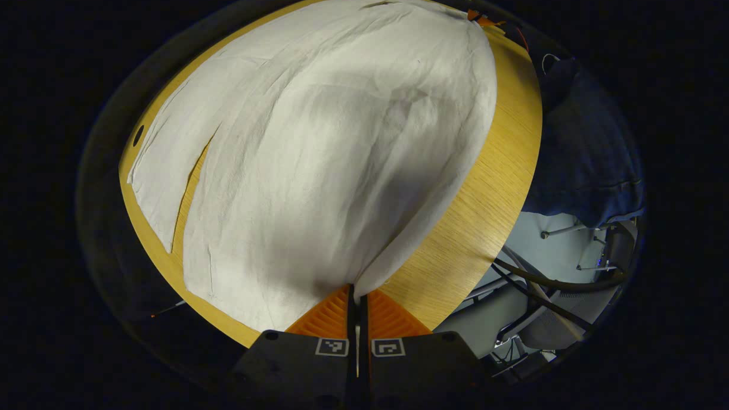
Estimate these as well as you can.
Operator: How far does the spot at pixel (311, 288) lie from the point of view of this shot? A rough figure will do.
Robot: The camera is 0.14 meters from the spot at pixel (311, 288).
Operator: Need depth of the spot at pixel (267, 129) from the camera. A rough figure will do.
Robot: 0.13 meters or so.
Operator: How much distance separates the camera from the spot at pixel (306, 258)? A rough figure will do.
Robot: The depth is 0.14 meters.
Operator: Can you tell how far the spot at pixel (387, 238) is from the camera? A rough figure will do.
Robot: Estimated at 0.13 meters.
Operator: Depth estimate for the spot at pixel (214, 184), please. A rough figure will do.
Robot: That's 0.14 meters.
